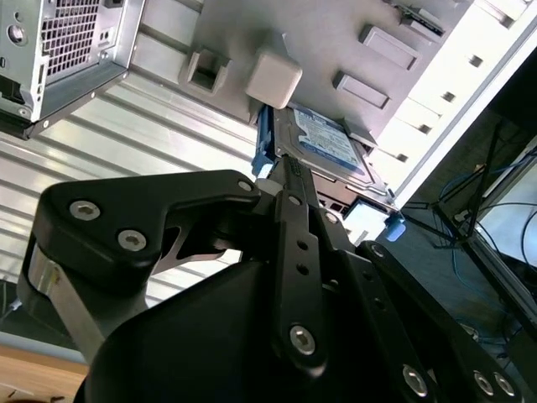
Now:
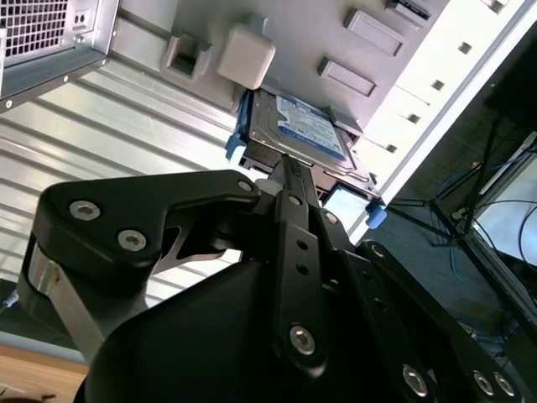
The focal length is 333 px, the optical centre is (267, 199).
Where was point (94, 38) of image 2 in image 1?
[115, 52]
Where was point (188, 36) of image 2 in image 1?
[208, 51]
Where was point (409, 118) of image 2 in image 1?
[420, 129]
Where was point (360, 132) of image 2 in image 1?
[374, 143]
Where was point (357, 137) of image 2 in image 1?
[371, 148]
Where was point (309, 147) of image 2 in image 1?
[329, 162]
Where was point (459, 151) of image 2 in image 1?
[462, 154]
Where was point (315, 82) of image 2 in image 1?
[330, 95]
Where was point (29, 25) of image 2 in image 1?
[63, 46]
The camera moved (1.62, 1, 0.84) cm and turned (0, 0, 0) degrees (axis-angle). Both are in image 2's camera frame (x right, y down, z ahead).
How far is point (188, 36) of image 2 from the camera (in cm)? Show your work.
Same point in image 1: (208, 51)
Lens distortion: small
With the camera's turn undone = (208, 51) rotated by (0, 0, 0) degrees = (208, 51)
Shift in x = 208 - 188 = 20 px
Pixels from centre = 208 - 267 = -59 px
Depth = (focal length × move right - pixels from centre × move ahead) / shift = (333 × 1.62 - (-59) × 0.84) / 20 = (539.46 - (-49.56)) / 20 = 589.02 / 20 = 29.5 cm
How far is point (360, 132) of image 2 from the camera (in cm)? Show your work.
Same point in image 1: (374, 143)
Lens distortion: small
With the camera's turn undone = (374, 143) rotated by (0, 0, 0) degrees = (374, 143)
Shift in x = 374 - 360 = 14 px
Pixels from centre = 374 - 267 = 107 px
Depth = (focal length × move right - pixels from centre × move ahead) / shift = (333 × 1.62 - 107 × 0.84) / 14 = (539.46 - 89.88) / 14 = 449.58 / 14 = 32.1 cm
